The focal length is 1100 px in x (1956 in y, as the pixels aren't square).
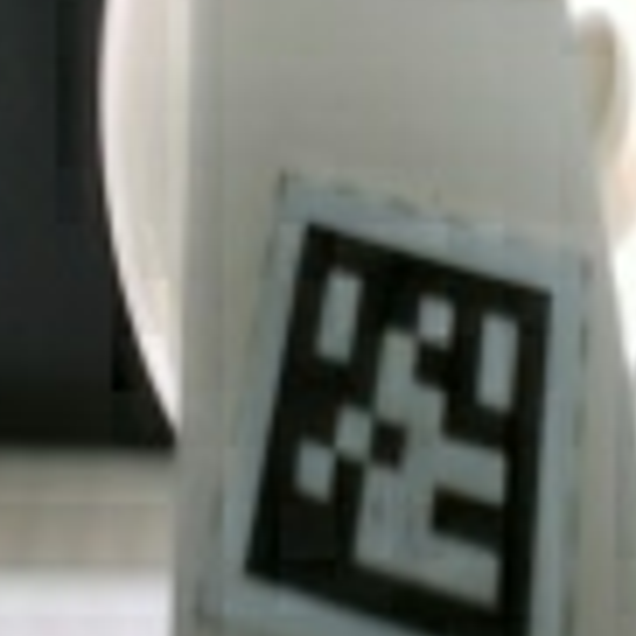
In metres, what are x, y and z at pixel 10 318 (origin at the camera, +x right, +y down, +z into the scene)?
(-0.061, 0.000, 0.222)

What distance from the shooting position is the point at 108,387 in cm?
22.6

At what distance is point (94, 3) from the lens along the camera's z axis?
0.21 meters

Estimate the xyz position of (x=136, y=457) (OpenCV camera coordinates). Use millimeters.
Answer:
(-38, 16, 229)

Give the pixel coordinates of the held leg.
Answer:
(408, 520)

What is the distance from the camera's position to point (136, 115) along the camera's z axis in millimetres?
190

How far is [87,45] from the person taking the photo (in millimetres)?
211

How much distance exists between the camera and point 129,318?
223mm

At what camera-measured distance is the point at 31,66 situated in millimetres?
211

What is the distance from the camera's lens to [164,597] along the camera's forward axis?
0.668ft

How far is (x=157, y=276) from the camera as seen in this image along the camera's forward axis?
0.20m
